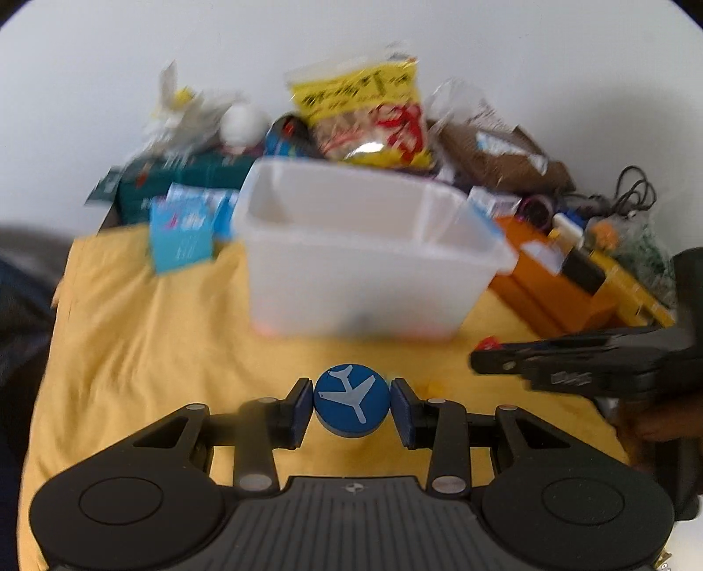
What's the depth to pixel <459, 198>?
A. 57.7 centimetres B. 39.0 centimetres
B.
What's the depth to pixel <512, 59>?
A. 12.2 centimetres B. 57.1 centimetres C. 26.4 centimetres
B.
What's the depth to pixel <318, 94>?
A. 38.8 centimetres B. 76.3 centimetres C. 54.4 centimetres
C.
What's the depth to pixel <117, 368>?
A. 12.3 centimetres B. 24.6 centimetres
B.
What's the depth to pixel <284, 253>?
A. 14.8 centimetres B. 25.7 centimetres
B.
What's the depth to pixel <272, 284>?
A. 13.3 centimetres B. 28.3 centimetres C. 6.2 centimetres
B.
